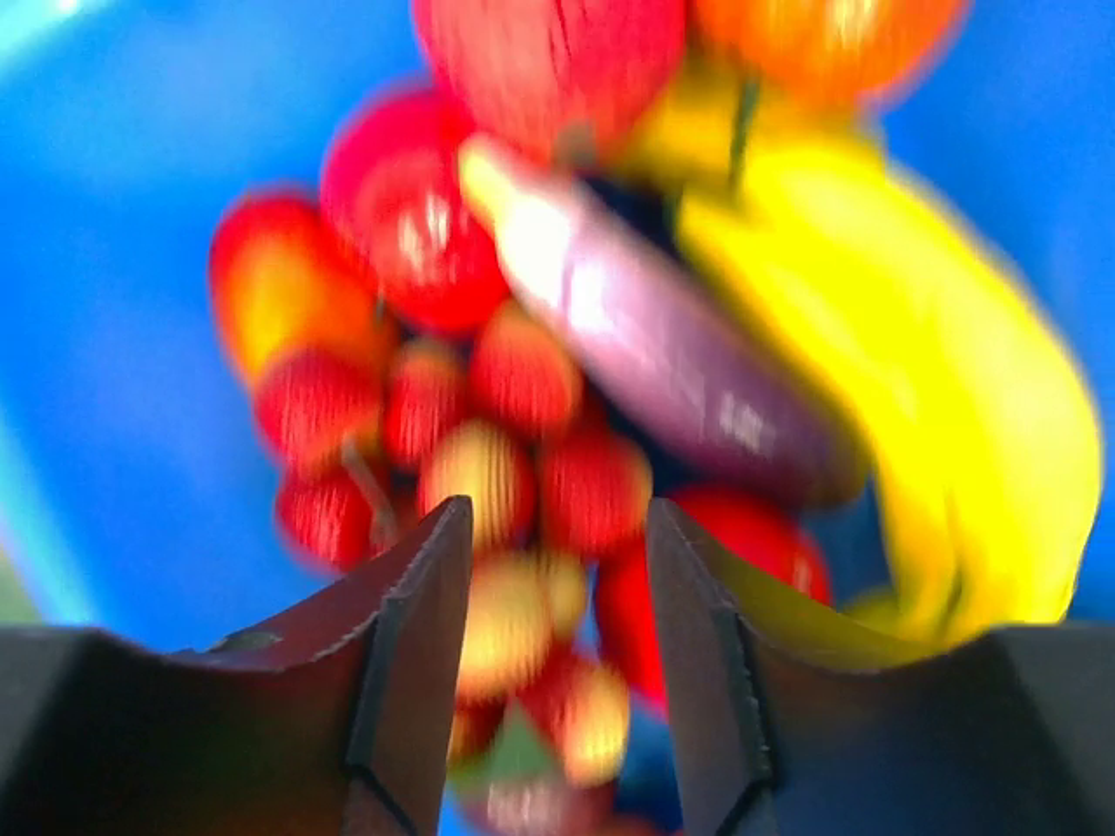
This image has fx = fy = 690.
Ignore everything else; how wide is the purple eggplant at <662, 349>, in inches? Just the number. Answer: 1.6
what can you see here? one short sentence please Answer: there's a pile of red, orange, yellow and purple things that look like fruit and veg on a blue surface, with two dark gripper fingers in front.
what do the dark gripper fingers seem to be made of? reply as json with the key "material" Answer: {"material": "black plastic or rubber"}
How far away does the purple eggplant at <662, 349> sit from the point where this was shot, in inches? Just the number. Answer: 7.7
Figure out the length of the purple eggplant at <662, 349>. (Unit: inches) Just the number. Answer: 6.0
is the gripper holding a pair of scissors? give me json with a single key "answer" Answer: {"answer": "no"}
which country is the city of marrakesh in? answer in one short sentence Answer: marrakesh is in morocco.
